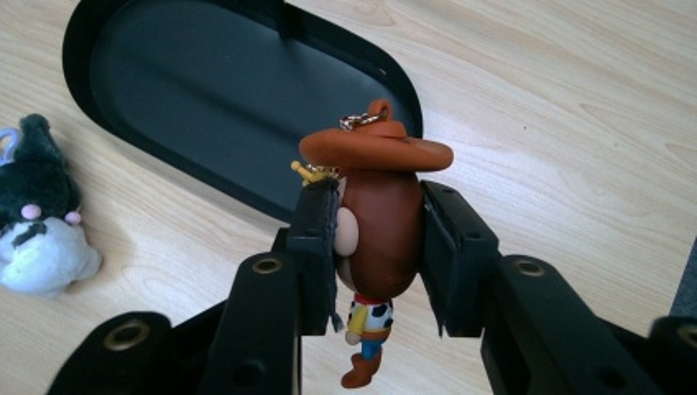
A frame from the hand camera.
Q: Camera-wise, the point at x=393, y=30 or the point at x=43, y=280, which is closer? Use a full sentence.
A: Measured from the camera, the closer of the point at x=393, y=30 and the point at x=43, y=280 is the point at x=43, y=280.
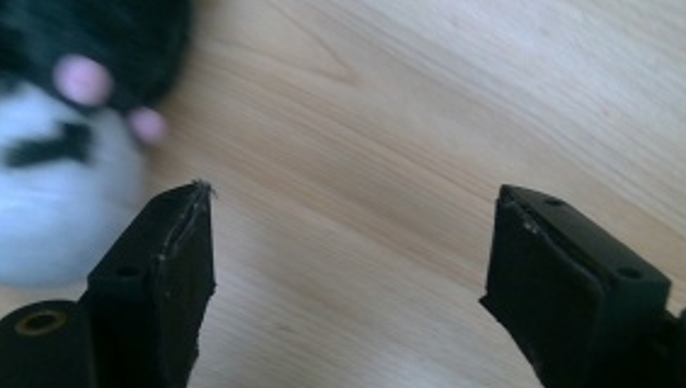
Q: Camera-wise, the point at x=71, y=192 or the point at x=146, y=377, which is closer? Use a full sentence.
A: Measured from the camera, the closer of the point at x=71, y=192 and the point at x=146, y=377 is the point at x=146, y=377.
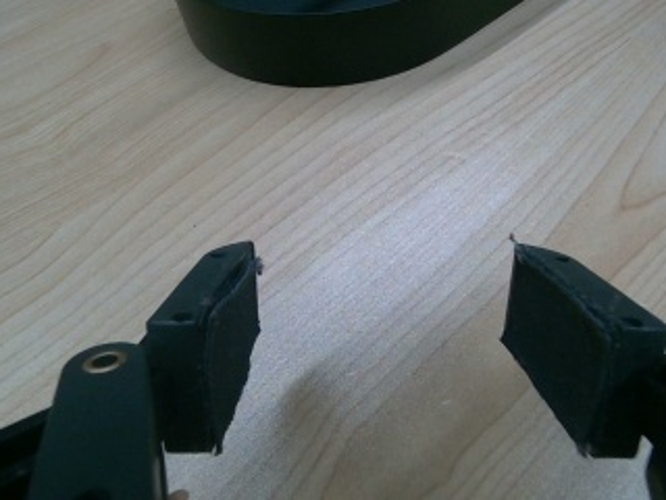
Q: Camera-wise, the point at x=639, y=194 or the point at x=529, y=65, which is closer? Use a full sentence.
A: Measured from the camera, the closer of the point at x=639, y=194 and the point at x=529, y=65 is the point at x=639, y=194.
